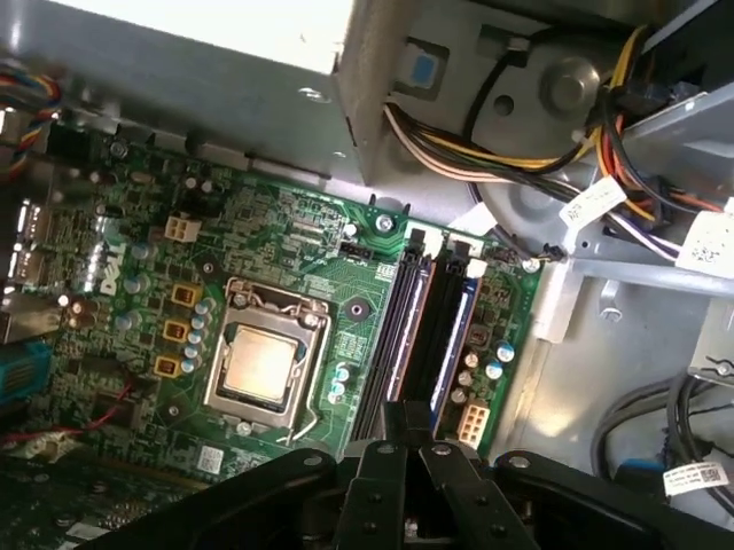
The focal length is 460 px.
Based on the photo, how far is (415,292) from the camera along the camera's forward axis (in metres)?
0.201

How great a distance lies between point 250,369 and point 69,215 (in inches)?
4.62

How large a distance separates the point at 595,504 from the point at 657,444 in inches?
7.23

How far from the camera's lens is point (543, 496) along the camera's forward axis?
0.323 ft

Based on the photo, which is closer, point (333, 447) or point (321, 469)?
point (321, 469)

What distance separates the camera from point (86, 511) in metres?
0.189

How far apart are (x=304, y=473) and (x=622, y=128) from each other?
165 millimetres

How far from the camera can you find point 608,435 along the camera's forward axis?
0.238 meters

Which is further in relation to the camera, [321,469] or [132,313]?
[132,313]

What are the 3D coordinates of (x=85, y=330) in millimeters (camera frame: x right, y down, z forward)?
(-142, 25, 225)

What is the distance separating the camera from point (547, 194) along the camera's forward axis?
0.208m

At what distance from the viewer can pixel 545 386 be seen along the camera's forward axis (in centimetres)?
23.7

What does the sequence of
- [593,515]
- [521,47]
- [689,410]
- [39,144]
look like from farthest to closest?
[689,410] > [521,47] > [39,144] > [593,515]

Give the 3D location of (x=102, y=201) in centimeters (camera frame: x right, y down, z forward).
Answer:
(-12.9, -3.8, 21.9)

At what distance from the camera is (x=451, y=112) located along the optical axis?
219mm

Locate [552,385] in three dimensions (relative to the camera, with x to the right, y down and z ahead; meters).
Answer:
(0.097, 0.056, 0.237)

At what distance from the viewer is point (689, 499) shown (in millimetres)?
228

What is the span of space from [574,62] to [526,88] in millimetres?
26

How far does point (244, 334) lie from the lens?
0.217 metres

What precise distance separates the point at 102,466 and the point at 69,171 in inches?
5.60

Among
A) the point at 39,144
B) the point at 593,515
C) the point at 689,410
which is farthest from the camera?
the point at 689,410

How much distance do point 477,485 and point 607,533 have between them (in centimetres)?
2.5
